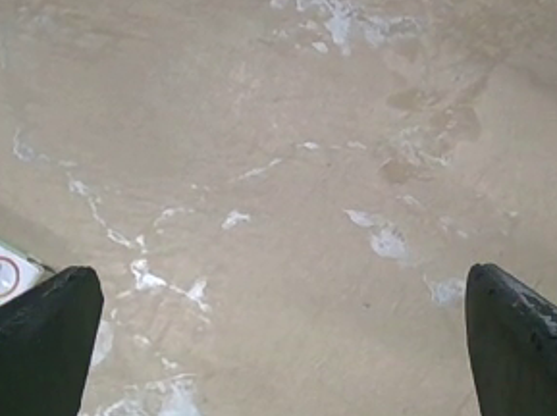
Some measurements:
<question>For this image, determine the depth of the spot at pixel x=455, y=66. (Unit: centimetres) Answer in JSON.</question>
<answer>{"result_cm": 37.7}</answer>
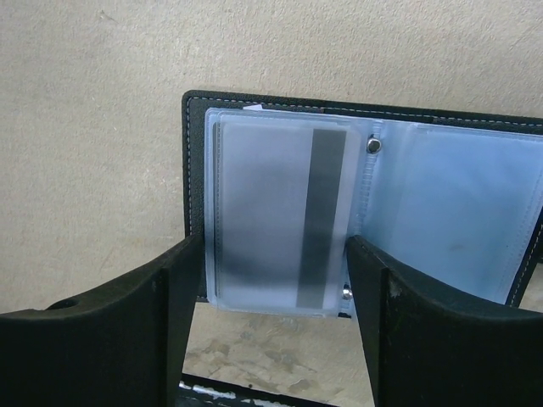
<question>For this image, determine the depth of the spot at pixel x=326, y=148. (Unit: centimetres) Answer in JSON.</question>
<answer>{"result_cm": 13.3}</answer>
